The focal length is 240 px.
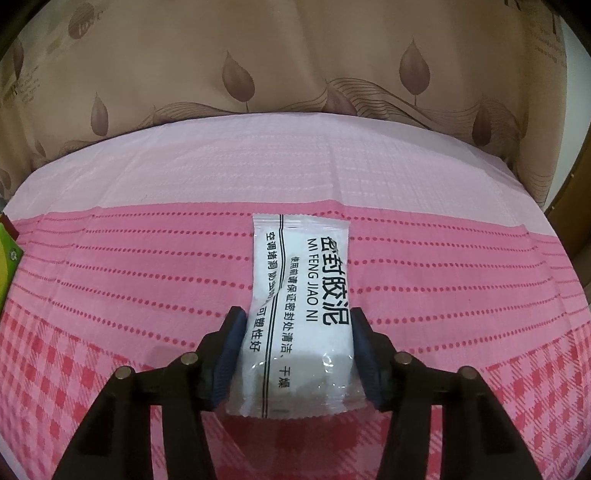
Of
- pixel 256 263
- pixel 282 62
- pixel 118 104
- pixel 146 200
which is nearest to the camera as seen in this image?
pixel 256 263

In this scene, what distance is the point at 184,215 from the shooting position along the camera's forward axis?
0.562ft

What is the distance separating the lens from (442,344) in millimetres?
107

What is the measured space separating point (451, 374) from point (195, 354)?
92 mm

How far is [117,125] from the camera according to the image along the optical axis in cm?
30.3

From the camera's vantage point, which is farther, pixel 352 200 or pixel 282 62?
pixel 282 62

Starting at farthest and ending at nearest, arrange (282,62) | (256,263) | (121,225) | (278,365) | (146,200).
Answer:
(282,62), (146,200), (121,225), (256,263), (278,365)

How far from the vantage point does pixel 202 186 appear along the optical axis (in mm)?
196

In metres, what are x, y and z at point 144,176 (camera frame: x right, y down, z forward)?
(-0.165, -0.072, 0.215)

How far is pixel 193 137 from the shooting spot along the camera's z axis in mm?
268

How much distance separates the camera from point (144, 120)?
306 mm

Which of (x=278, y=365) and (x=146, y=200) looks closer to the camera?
(x=278, y=365)

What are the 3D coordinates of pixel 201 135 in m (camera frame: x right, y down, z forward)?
(-0.122, -0.137, 0.270)

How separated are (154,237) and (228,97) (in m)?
0.254

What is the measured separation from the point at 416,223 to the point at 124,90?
46.5cm

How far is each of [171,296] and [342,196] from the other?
0.145 meters

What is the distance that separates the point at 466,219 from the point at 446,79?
9.89 inches

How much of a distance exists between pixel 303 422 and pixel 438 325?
0.093m

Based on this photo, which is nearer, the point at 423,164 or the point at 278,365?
the point at 278,365

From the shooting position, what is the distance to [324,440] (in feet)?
0.257

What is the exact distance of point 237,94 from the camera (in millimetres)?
294

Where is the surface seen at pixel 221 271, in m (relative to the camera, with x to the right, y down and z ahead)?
(-0.045, 0.019, 0.139)

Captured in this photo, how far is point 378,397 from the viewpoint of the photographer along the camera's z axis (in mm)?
60
